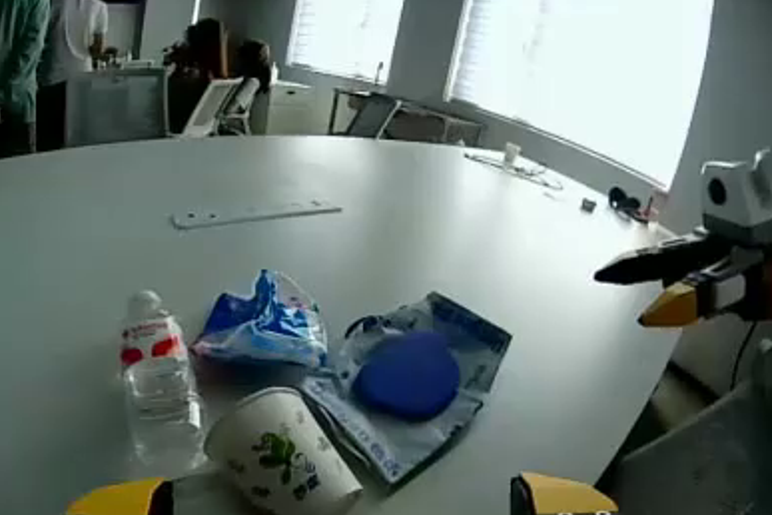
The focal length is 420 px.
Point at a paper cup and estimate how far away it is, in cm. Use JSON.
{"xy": [286, 462], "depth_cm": 21.9}
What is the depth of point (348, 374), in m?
0.34
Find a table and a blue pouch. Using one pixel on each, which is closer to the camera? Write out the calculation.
Table: pixel (52, 242), depth ≈ 47.4 cm
Blue pouch: pixel (407, 384), depth ≈ 34.3 cm
Comparison: 34.3 < 47.4
Answer: blue pouch
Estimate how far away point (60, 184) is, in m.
0.66
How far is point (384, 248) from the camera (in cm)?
62.4
